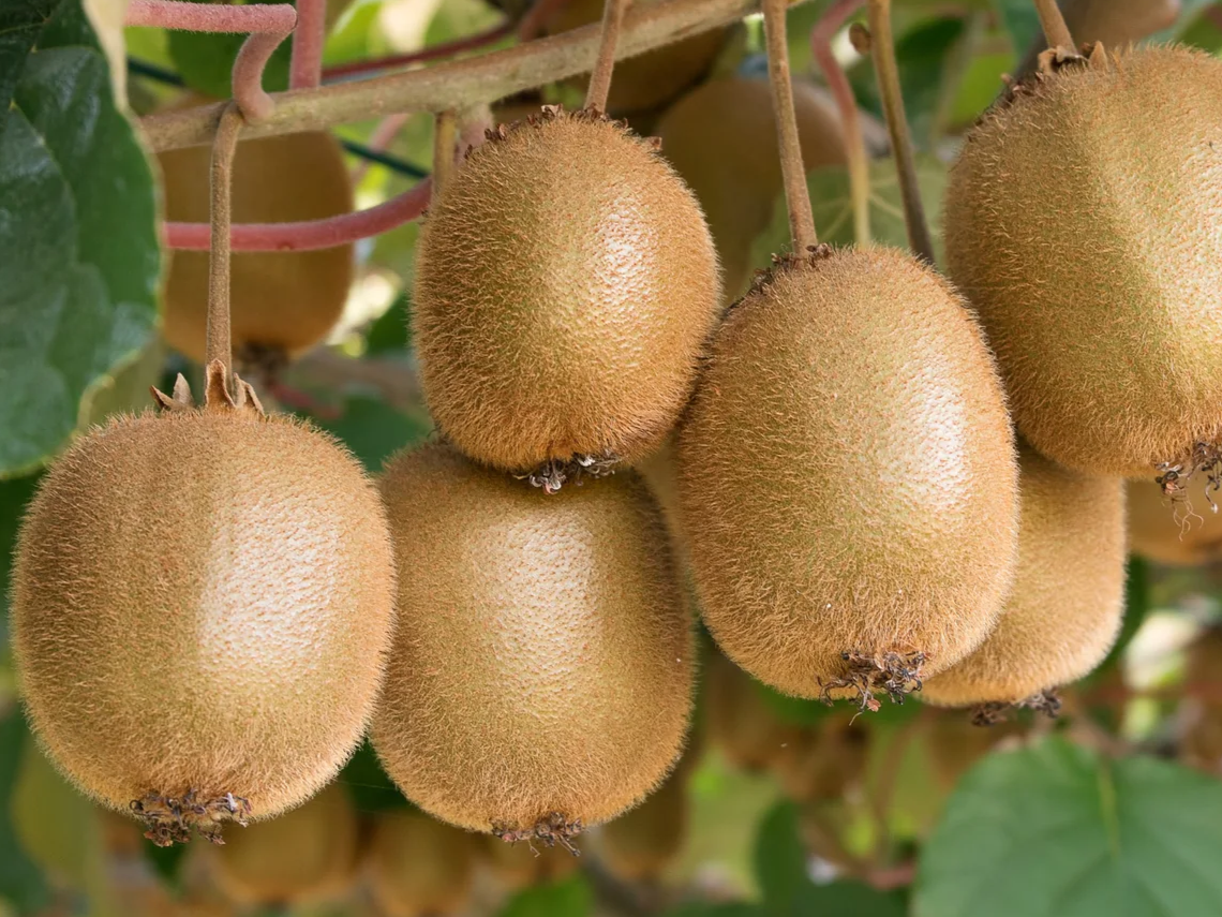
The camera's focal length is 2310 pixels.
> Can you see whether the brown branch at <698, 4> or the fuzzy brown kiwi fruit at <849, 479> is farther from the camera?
The brown branch
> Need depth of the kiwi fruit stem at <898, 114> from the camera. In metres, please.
About 0.369 m
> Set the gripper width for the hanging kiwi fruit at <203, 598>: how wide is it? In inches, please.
About 1.9 in
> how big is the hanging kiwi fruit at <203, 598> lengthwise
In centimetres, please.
About 9.6 cm
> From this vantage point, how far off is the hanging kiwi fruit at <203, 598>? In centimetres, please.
About 30.0 cm
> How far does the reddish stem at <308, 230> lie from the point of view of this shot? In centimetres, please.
About 36.7 cm
